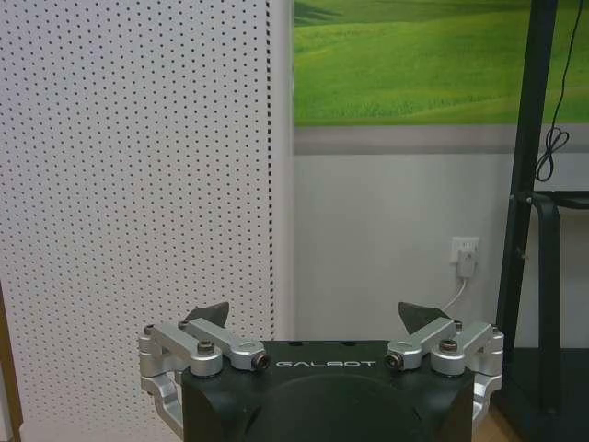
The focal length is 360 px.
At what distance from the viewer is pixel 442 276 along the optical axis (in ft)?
3.819

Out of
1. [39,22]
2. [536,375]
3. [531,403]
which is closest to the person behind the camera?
[39,22]

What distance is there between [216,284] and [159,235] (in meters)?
0.135

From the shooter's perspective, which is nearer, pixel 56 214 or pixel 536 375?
pixel 56 214

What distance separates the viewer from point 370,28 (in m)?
1.035

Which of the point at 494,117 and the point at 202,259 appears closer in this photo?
the point at 202,259

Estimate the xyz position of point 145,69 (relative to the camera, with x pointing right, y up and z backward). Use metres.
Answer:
(-0.249, 0.258, -0.591)

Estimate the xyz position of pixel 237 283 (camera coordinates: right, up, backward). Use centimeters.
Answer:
(-10.7, -10.2, -65.4)

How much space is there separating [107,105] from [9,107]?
0.574 feet

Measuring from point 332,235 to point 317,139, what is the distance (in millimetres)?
304

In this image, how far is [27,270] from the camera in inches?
26.64

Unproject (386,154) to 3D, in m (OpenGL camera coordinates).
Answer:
(0.270, 0.220, -1.102)

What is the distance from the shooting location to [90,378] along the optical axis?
28.06 inches

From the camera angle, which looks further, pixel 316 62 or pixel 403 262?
pixel 403 262

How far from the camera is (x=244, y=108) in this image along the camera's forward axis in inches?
23.38

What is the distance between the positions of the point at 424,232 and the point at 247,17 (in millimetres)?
826

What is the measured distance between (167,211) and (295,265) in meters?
0.591

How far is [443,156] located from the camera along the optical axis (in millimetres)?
1091

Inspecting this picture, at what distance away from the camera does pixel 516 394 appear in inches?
36.39

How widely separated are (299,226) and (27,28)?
31.07 inches

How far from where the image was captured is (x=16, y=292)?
0.687 m

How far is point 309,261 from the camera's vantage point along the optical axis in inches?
46.68

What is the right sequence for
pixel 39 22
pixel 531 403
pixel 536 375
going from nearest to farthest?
pixel 39 22 < pixel 531 403 < pixel 536 375
